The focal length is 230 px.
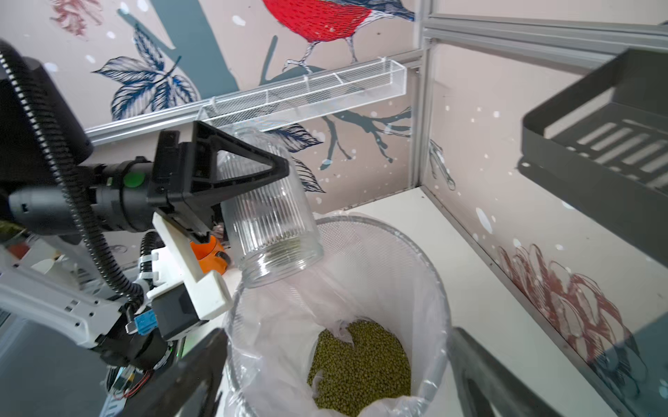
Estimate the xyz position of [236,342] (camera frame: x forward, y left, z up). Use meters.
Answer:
(0.236, 0.100, -0.128)

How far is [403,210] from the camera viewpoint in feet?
2.33

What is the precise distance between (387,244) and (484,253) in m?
0.40

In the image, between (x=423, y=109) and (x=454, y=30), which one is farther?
(x=423, y=109)

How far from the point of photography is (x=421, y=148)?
28.98 inches

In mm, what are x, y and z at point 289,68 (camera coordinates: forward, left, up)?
(549, 107, 300)

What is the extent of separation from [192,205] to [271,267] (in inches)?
2.87

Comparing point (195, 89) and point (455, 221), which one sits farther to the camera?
point (455, 221)

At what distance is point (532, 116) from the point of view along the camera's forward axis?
243mm

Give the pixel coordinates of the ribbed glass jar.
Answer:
[270, 223]

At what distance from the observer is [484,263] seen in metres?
0.55

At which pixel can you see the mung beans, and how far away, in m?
(360, 364), 0.411 m

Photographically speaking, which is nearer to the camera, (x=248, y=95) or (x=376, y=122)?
(x=248, y=95)

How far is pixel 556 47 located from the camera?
30.5 centimetres

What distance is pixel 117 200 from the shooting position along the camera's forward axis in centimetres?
18.8

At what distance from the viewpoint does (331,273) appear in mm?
377

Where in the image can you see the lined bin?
[424,262]

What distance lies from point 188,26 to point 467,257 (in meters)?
0.76

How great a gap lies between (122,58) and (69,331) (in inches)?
18.52

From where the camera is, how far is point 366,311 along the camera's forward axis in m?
0.44
